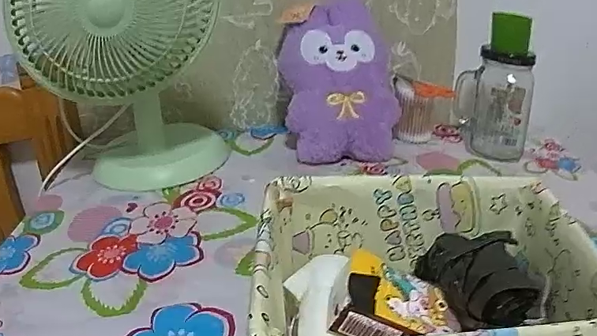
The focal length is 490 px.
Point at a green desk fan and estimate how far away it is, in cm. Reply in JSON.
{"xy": [114, 30], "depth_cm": 39.4}
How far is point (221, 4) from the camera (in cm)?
59.6
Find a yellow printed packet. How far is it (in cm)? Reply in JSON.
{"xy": [391, 299], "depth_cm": 25.4}
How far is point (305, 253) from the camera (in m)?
0.337
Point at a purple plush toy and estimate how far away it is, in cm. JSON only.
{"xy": [339, 101], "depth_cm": 54.3}
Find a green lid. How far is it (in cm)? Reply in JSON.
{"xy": [511, 33], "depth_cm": 50.1}
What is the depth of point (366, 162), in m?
0.568
